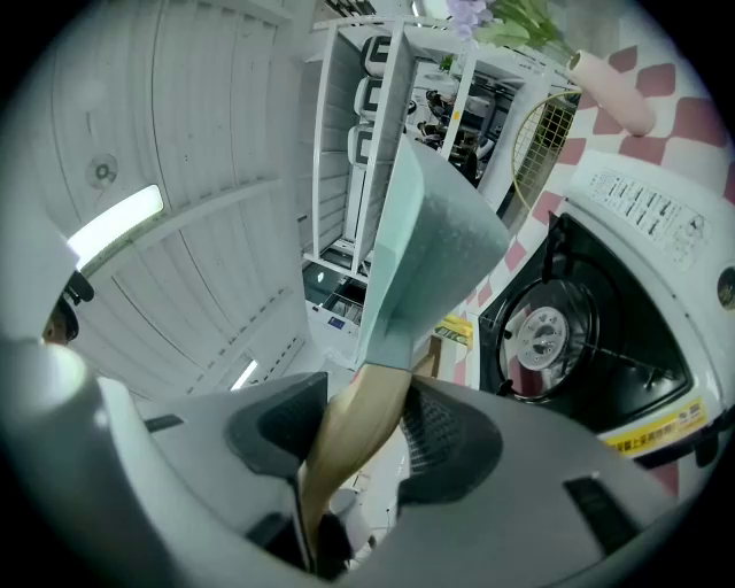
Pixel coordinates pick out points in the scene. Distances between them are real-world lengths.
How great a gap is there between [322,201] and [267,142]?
4.050 ft

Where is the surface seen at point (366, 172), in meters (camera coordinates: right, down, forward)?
(0.009, -0.781, 1.004)

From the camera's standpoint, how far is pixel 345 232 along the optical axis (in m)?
2.06

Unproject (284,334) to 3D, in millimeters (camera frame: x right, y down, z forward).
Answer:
(-1940, 1020, 3860)

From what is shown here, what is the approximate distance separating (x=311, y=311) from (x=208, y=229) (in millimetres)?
4471

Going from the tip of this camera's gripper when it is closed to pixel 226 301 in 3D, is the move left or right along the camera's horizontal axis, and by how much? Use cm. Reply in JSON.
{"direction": "left", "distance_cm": 183.6}

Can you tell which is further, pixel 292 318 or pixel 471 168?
pixel 292 318

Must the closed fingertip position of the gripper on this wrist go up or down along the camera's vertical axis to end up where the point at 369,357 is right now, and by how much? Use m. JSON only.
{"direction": "up", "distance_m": 0.021}

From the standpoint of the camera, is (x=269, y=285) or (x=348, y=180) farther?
(x=269, y=285)

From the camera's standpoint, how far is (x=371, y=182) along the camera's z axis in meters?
1.04

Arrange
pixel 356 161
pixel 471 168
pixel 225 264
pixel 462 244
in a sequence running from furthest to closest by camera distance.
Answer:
pixel 225 264 > pixel 471 168 > pixel 356 161 > pixel 462 244

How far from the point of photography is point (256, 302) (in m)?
2.56

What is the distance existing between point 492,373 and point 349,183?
6.421ft

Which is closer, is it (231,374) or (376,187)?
(376,187)

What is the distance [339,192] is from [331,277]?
5.33 metres

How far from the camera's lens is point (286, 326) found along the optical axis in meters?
3.84

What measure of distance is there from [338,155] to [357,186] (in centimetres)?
46.9

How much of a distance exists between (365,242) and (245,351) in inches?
112.03

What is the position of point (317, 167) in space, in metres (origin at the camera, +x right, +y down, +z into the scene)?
(-0.354, -0.925, 1.095)

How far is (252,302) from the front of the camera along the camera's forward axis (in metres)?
2.44

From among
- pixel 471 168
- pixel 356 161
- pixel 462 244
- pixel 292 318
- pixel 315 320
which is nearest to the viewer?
pixel 462 244

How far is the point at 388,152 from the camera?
1.13 m

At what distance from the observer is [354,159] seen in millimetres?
1084

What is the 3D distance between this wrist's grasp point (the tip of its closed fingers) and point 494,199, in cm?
125.4

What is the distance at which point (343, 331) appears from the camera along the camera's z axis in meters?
5.17

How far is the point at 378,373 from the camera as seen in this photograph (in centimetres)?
7.8

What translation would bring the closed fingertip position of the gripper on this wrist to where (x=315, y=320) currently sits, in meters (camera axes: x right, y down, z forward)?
(-1.594, 0.867, 5.256)
